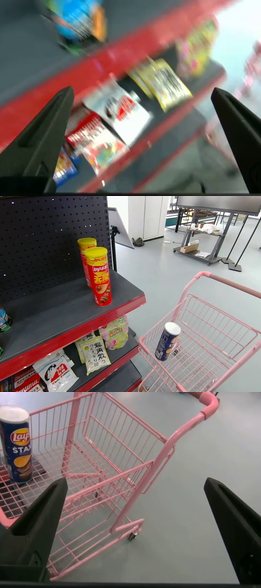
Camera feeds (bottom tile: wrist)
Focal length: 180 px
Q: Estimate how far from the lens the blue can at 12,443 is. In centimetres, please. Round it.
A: 43 cm.
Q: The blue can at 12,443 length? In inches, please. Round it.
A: 8 in.
